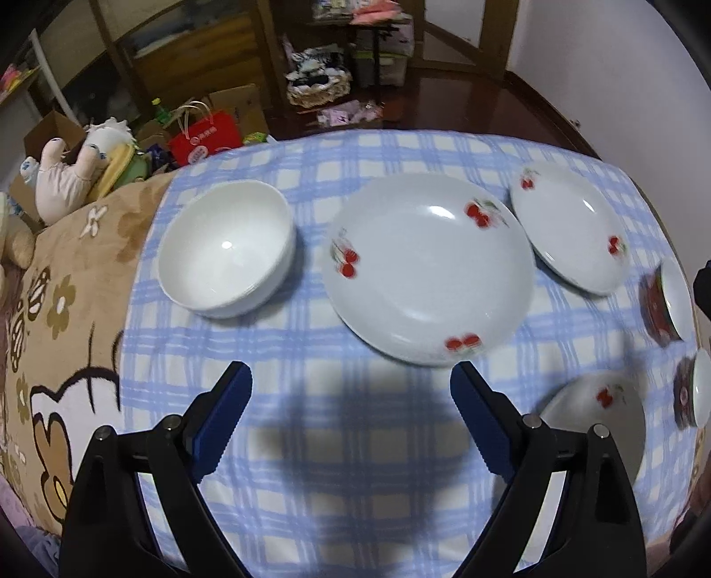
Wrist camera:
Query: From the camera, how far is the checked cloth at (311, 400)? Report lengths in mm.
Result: 202 millimeters
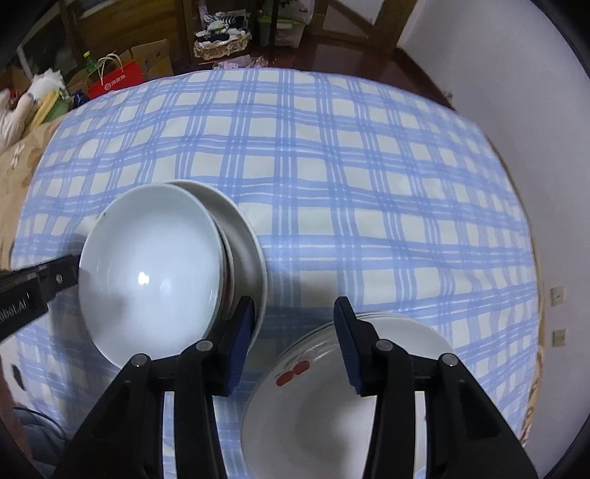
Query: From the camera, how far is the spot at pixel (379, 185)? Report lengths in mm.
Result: 222 millimeters
